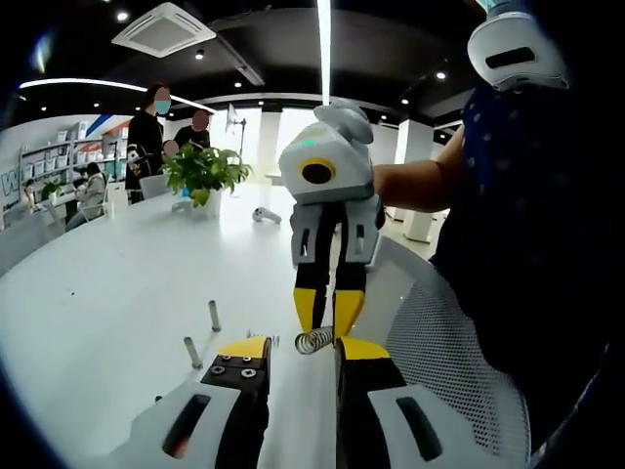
How far into the scene is the spot at pixel <427, 117>, counting from the camera?
[A] 5.07 meters [B] 2.23 meters [C] 3.36 meters [D] 1.48 meters
C
Does the gap between the lens and the spring at <312, 340> exceed 0.079 meters?
[A] No [B] Yes
B
From where the camera sits, does the spot at pixel <267, 136> lie nearer than the spot at pixel <286, 362>?
[A] No [B] Yes
A
What distance is there between the spring at <312, 340> and the spot at pixel <305, 95>?
[A] 2.90 meters [B] 5.39 meters
B
Distance of the spot at pixel <312, 344> from camera < 0.061 meters?
[A] No [B] Yes
A
